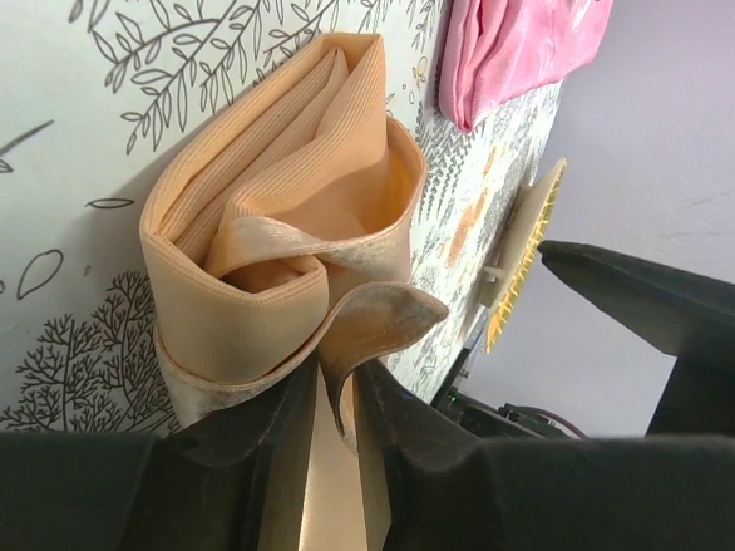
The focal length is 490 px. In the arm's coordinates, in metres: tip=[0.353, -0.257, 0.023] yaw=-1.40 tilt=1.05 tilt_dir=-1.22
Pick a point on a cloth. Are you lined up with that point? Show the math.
Cloth: at (275, 220)
Where the gripper would land if lowered straight down: (289, 335)
Offset right in the picture ≈ -0.027 m
Offset up in the picture ≈ 0.065 m
Picture right, in the arm's axes = (cos(yaw), sin(yaw)) = (cos(-1.40), sin(-1.40)) = (0.170, -0.985)
Picture up, in the arm's axes = (-sin(yaw), cos(yaw)) = (0.985, 0.170)
Move = offset right * picture right + offset up * picture up = -0.027 * (0.170, -0.985) + 0.065 * (0.985, 0.170) = (0.059, 0.038) m
New position = tip + move = (0.353, -0.257) + (0.059, 0.038) = (0.412, -0.219) m
Distance to move = sqrt(0.059^2 + 0.038^2) = 0.070 m
Lined up (within 0.02 m)? 0.070 >= 0.02, so no
